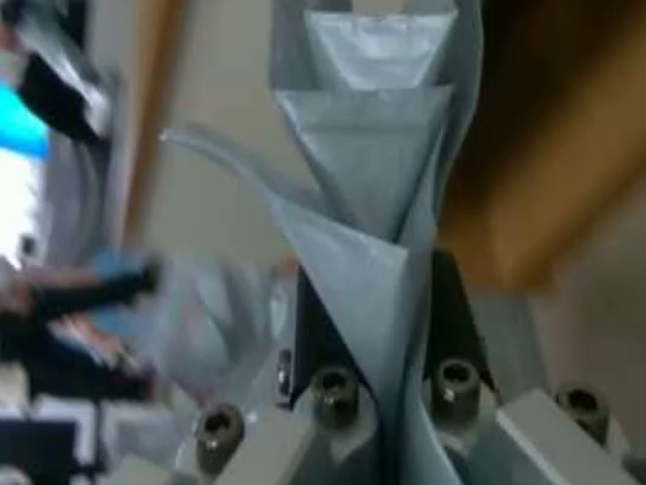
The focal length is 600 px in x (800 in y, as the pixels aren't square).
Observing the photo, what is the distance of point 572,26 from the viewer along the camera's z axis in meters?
0.552

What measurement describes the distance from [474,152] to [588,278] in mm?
161

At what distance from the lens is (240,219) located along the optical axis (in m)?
0.438

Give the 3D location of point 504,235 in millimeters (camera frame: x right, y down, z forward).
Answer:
(188, -6, 623)

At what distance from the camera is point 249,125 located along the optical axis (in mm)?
364

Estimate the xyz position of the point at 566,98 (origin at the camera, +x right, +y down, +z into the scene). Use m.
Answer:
(0.229, -0.102, 0.554)

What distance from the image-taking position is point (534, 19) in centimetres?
60.0

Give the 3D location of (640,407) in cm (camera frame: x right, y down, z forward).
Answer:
(28.3, 11.0, 54.0)

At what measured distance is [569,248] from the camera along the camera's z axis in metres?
0.559

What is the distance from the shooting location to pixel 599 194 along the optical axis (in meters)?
0.513

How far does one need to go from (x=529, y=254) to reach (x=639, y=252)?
96mm

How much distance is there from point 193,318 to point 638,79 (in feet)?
2.302

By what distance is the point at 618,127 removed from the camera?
0.498 meters

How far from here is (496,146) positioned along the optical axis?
0.642 m

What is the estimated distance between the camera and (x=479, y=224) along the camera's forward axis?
2.101 feet
